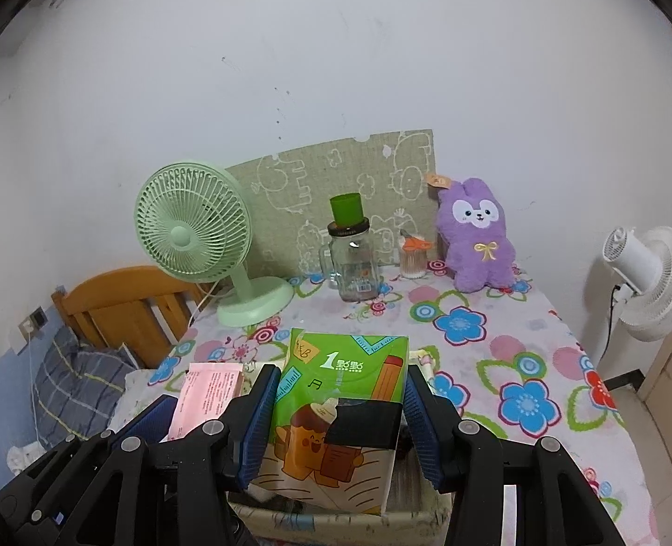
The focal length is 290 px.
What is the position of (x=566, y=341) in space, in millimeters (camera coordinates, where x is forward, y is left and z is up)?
(309, -334, -90)

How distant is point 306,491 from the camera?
0.081 metres

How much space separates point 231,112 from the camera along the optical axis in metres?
0.516

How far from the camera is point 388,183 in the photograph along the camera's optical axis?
0.560 meters

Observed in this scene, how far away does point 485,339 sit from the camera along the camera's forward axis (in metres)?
0.363

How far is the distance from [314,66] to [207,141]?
10.96 inches

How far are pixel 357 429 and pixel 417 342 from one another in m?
0.327

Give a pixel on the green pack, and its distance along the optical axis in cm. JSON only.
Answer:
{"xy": [342, 400], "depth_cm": 9.5}

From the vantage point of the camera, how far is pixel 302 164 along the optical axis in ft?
1.848

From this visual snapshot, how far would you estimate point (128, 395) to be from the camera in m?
0.514

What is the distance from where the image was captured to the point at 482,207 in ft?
1.549

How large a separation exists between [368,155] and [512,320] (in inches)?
15.85

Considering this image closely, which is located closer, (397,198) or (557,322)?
(557,322)

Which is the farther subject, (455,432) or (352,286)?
(352,286)

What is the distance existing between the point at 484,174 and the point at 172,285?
0.802m

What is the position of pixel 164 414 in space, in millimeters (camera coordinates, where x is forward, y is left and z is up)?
(118, 91, -72)

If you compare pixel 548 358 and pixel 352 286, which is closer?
pixel 548 358

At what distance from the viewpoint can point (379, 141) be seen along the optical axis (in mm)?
523

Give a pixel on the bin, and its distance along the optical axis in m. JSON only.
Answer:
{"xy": [342, 526], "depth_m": 0.120}
